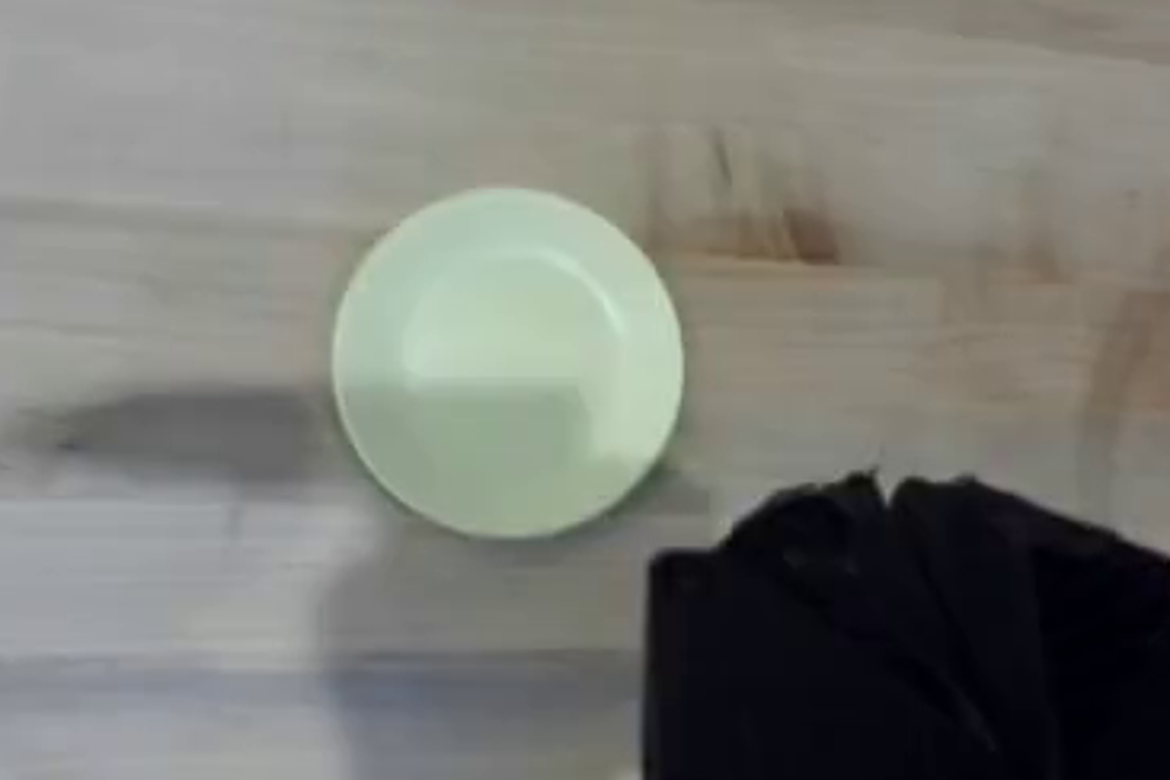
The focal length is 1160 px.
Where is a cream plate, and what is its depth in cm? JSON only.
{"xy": [506, 337], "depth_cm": 38.6}
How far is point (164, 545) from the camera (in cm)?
35.9
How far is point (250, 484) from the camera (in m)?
0.366
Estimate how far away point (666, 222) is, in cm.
40.5
